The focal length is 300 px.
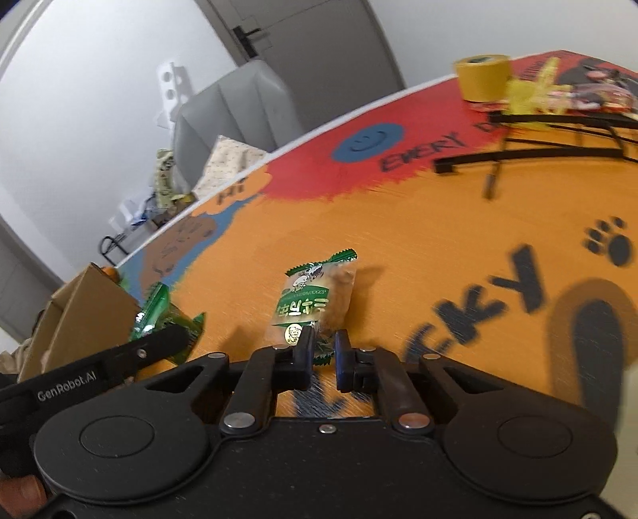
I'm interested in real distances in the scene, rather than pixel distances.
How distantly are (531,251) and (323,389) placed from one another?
0.158 meters

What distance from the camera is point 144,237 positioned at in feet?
6.691

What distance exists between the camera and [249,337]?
0.222m

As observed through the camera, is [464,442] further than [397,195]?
No

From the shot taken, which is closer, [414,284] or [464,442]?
[464,442]

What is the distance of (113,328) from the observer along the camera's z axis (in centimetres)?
23.9

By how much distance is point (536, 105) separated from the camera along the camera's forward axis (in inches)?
8.74

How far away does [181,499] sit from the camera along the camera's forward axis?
0.033 metres

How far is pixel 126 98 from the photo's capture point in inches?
53.79

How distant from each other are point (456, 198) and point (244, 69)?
928mm

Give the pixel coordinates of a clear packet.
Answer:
[315, 300]

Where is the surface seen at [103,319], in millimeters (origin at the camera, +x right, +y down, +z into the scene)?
(-223, 56, 232)

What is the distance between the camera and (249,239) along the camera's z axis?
1.041 feet

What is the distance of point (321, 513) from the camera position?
34 millimetres

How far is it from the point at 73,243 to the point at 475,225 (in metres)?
2.902

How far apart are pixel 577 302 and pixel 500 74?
297mm

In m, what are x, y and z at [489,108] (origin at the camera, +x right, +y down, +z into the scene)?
(0.197, -0.188, 0.287)
